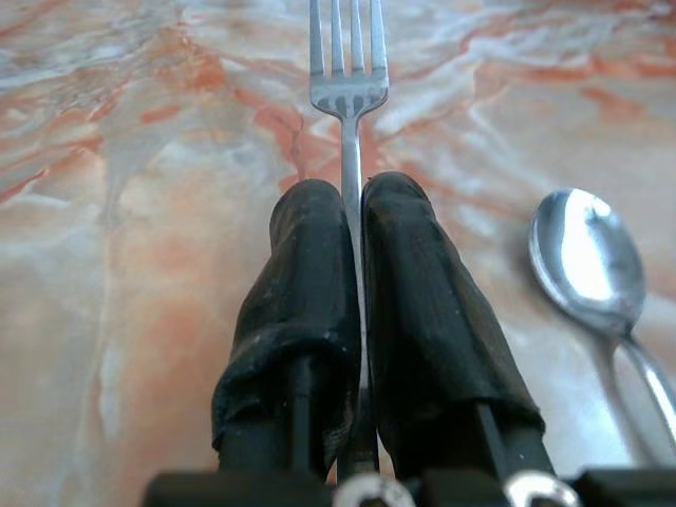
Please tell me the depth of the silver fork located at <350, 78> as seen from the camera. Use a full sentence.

The silver fork located at <350, 78> sits 12.6 cm from the camera.

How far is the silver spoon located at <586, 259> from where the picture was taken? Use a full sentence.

Relative to the camera, the silver spoon located at <586, 259> sits at a depth of 14.9 cm.

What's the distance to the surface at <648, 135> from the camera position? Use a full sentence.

Relative to the camera, the surface at <648, 135> sits at a depth of 22.2 cm.

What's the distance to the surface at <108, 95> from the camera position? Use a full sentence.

From where the picture was taken, the surface at <108, 95> is about 28.1 cm away.

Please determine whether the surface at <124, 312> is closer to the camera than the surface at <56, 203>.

Yes

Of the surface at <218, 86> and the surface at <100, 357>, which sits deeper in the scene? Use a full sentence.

When the surface at <218, 86> and the surface at <100, 357> are compared by camera distance, the farther is the surface at <218, 86>.

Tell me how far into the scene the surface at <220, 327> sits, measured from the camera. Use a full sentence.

Relative to the camera, the surface at <220, 327> sits at a depth of 14.7 cm.

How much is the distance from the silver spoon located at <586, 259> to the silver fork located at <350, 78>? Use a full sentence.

Measured in 3D, the distance from the silver spoon located at <586, 259> to the silver fork located at <350, 78> is 10.2 cm.

